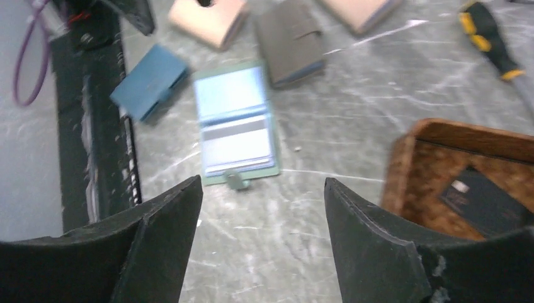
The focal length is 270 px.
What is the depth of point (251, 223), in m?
0.34
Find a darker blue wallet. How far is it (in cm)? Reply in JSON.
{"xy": [145, 88], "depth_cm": 38.6}
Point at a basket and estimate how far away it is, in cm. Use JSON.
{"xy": [446, 145], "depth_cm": 31.5}
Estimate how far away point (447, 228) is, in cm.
29.7
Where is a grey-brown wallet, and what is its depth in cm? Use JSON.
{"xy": [288, 31], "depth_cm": 36.3}
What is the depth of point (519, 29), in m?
0.33
